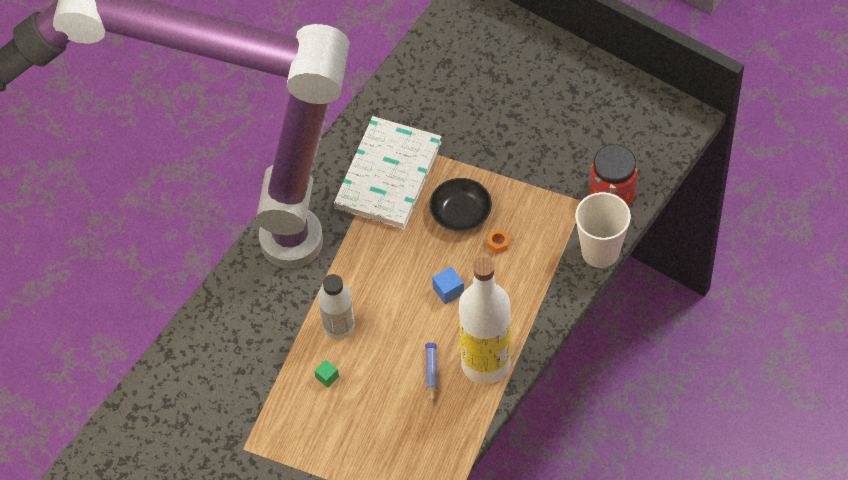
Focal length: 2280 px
<question>What gripper opening do I need for the book located at 388,172 (m)? Number only.</question>
<answer>0.12</answer>
<question>Do you know how wide the jar located at 614,172 is (m)? Number only.</question>
<answer>0.07</answer>
